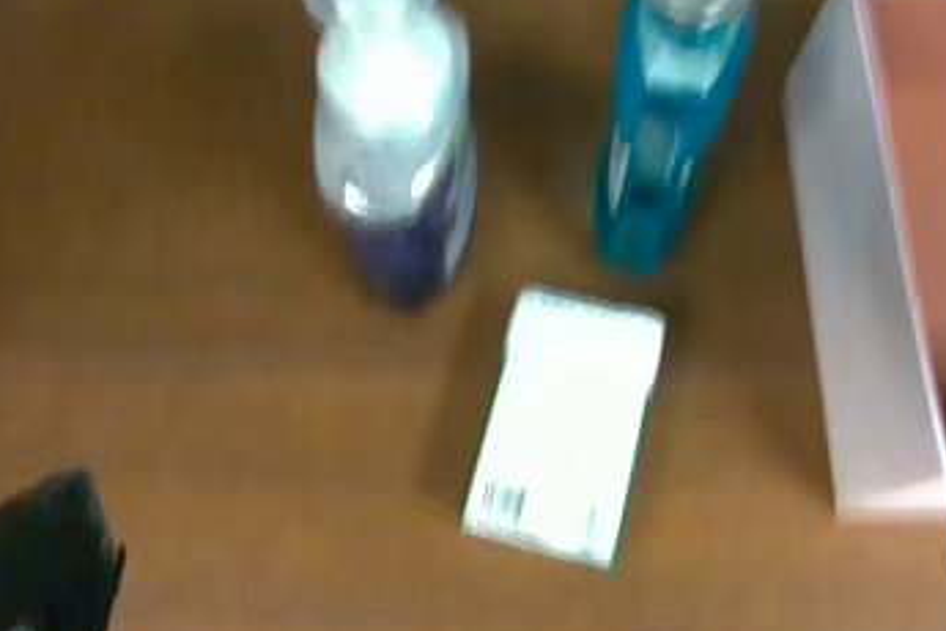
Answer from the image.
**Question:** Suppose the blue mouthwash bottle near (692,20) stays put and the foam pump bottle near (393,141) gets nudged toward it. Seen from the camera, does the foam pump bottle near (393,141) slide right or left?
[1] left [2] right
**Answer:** [2]

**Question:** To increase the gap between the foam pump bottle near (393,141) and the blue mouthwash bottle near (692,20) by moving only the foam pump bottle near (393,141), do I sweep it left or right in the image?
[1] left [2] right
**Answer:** [1]

